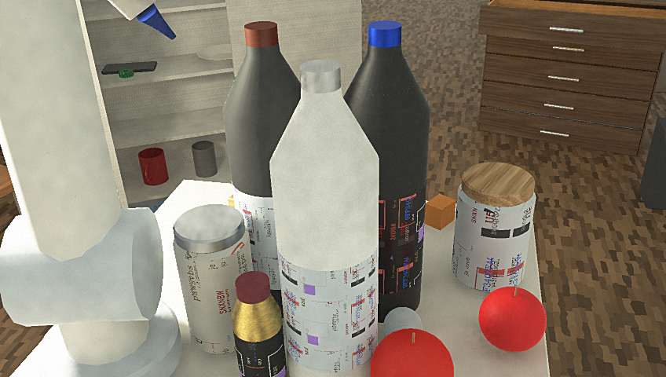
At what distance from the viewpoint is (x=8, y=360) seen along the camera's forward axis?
1.522 metres

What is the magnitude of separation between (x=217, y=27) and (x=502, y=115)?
1.270 metres

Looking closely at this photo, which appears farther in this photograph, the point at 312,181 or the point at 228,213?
the point at 228,213

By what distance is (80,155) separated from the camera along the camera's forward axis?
0.480 metres

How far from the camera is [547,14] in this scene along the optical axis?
6.879ft

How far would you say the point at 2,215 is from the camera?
212.8cm

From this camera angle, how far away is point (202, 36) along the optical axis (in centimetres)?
183.4

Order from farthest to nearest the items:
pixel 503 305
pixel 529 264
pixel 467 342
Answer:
1. pixel 529 264
2. pixel 467 342
3. pixel 503 305

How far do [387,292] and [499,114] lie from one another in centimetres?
203.8

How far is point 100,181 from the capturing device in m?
0.503

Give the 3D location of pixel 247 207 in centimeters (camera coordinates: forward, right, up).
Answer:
(60.6, -8.6, -1.9)

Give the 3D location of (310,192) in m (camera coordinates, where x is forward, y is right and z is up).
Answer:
(0.452, -0.017, -0.003)

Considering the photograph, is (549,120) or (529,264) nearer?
(529,264)

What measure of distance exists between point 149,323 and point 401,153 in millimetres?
307

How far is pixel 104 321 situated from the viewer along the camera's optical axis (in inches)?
21.54

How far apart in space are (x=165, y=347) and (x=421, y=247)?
276 millimetres

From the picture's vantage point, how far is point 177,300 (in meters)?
0.699
